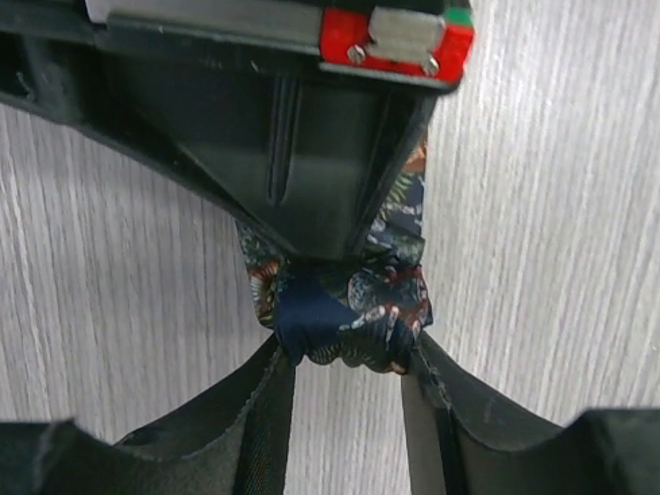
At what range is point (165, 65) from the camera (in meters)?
0.095

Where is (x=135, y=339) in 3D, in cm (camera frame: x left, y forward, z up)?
(6.3, 17.4, -3.0)

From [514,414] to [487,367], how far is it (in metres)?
0.100

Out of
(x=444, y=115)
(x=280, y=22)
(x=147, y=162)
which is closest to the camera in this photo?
(x=280, y=22)

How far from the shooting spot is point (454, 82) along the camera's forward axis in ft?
0.251

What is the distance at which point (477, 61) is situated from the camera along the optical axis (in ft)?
0.491

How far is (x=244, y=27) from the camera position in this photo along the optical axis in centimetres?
7.1

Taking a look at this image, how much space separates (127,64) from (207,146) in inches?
0.85

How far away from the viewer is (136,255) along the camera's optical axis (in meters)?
0.166

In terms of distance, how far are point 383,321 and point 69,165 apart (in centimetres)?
10.3

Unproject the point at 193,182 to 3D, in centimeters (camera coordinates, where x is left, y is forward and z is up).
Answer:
(2.9, 11.4, 1.4)

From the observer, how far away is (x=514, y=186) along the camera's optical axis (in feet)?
0.523

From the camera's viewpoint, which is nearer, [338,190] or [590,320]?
[338,190]

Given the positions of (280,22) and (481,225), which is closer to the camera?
(280,22)

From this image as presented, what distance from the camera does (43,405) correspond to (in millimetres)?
182

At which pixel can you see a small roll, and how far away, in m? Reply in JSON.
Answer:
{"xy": [343, 313], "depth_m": 0.126}

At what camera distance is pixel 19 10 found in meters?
0.072

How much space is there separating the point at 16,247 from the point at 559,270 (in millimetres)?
169
